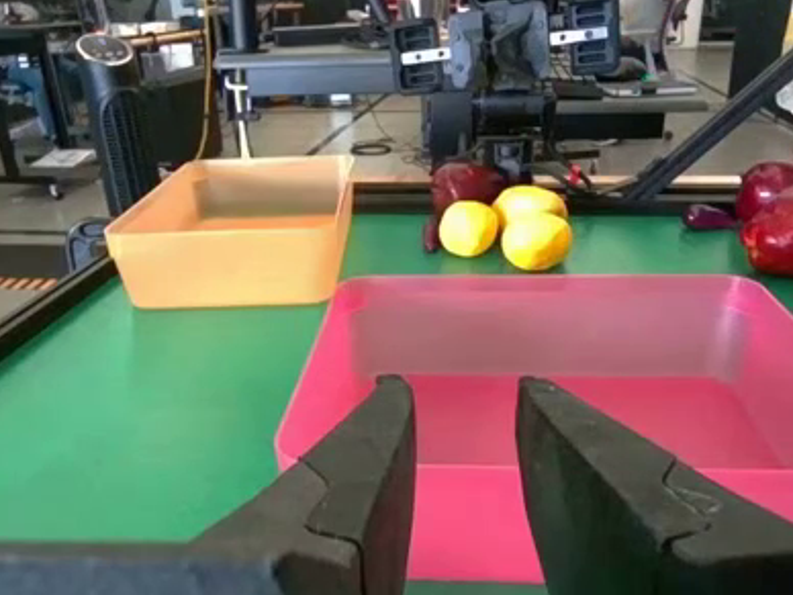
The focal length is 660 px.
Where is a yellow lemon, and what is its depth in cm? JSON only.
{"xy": [471, 227], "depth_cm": 61.8}
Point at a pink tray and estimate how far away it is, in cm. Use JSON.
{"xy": [683, 352], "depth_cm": 42.0}
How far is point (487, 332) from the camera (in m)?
0.43
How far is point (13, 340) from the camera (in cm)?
49.8
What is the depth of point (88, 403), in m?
0.42
